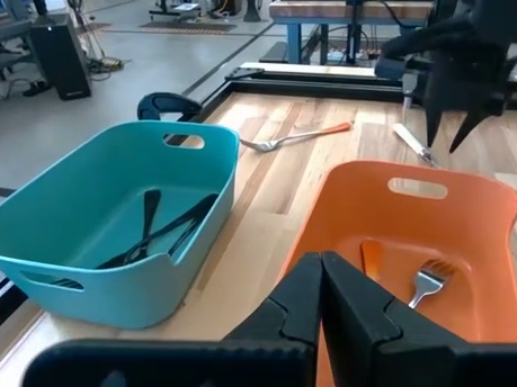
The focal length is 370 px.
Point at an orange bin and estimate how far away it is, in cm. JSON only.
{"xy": [436, 214], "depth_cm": 31.0}
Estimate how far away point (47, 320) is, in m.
0.281
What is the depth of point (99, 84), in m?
3.351
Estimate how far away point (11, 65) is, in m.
3.349
